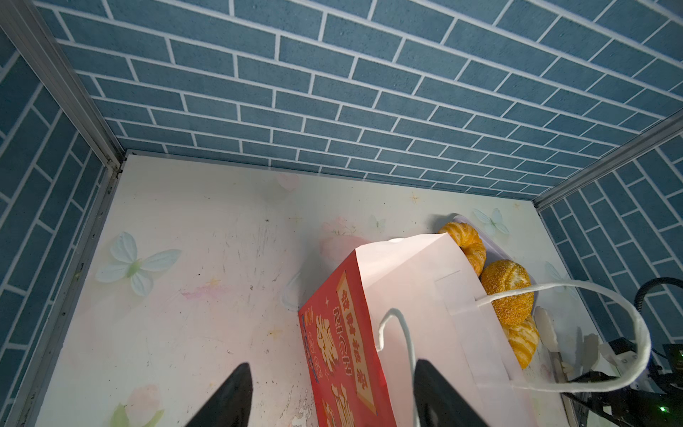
Q: Figure out whether the surface at (477, 181) or the surface at (199, 290) is nearer the camera.
A: surface at (199, 290)
Q: Say how much deeper the surface at (493, 227) sits than the surface at (162, 271). In mm, please.
A: 278
Q: Compute the depth of the surface at (318, 369) in camera coordinates. In mm, please.
A: 352
Q: In this picture, how far from the camera is the surface at (450, 159)? In mm, please.
A: 619
Q: Distance of the surface at (422, 148) from the lens? In mm, please.
A: 580
